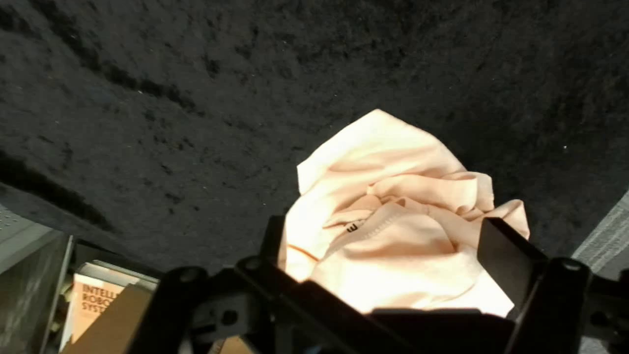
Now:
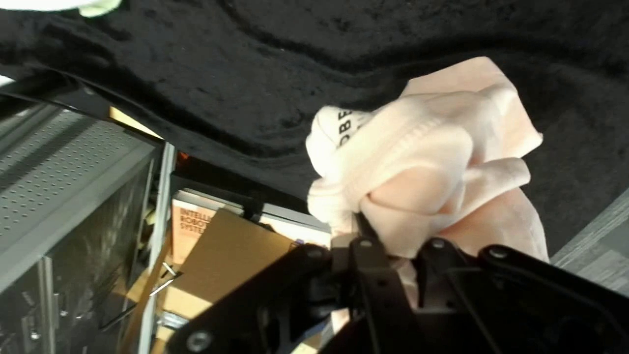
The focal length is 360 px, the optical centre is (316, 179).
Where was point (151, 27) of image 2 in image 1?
out of view
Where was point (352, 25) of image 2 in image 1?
[221, 65]
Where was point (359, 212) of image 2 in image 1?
moved
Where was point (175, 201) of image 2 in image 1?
[77, 276]
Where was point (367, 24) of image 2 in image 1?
[239, 65]
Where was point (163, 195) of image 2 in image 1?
hidden
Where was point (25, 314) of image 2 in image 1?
out of view
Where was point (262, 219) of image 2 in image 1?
hidden
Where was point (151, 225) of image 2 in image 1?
[68, 303]
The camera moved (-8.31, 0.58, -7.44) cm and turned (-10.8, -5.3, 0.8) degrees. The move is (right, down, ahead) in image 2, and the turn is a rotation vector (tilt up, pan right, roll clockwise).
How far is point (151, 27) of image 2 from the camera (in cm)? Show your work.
Same point in image 1: out of view, so can't triangulate
Depth by eye ≈ 37.0 cm
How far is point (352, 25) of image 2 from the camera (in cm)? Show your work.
Same point in image 1: (221, 65)
Lens distortion: small
Without the rotation = (221, 65) rotated by (10.8, 5.3, -0.8) degrees = (248, -11)
Disparity in x = 248 - 352 = -104 px
Pixels from centre = 248 - 316 = -68 px
Depth = (focal length · move right - pixels from centre · move ahead) / disparity = (360 · (-8.31) - (-68) · (-7.44)) / (-104) = (-2991.6 - 505.92) / (-104) = -3497.52 / (-104) = 33.6 cm
